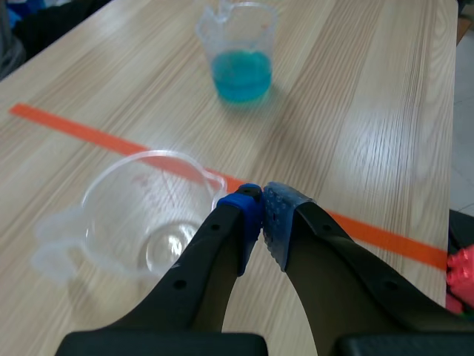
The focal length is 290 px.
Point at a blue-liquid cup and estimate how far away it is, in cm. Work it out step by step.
Pixel: (235, 36)
Edges: (205, 48), (272, 54)
Size in the image = √((272 - 205)² + (54 - 48)²) = 67 px
Real size ≈ 7.9 cm
Depth = focal length · real size / size in the image = 290 · 7.9 / 67 = 34.2 cm
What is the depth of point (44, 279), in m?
0.256
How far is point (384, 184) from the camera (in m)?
0.301
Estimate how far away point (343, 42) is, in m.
0.444
